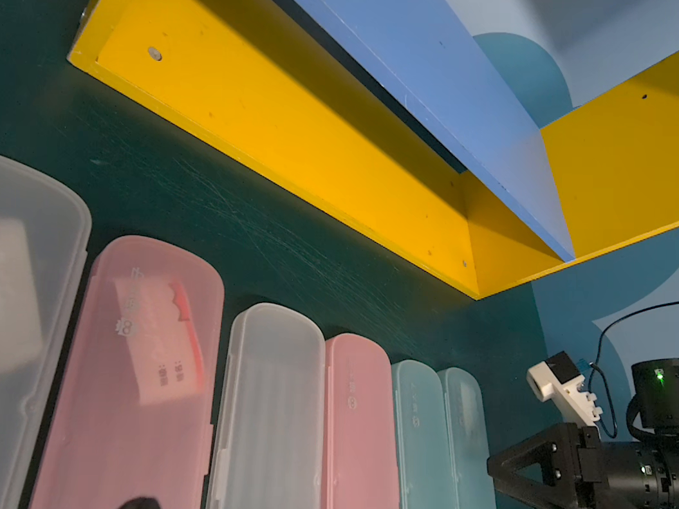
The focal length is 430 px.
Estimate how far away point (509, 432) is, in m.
0.566
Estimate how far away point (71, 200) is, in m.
0.233
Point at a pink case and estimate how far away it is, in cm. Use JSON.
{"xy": [127, 447], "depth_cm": 21.6}
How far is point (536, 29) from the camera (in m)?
0.600
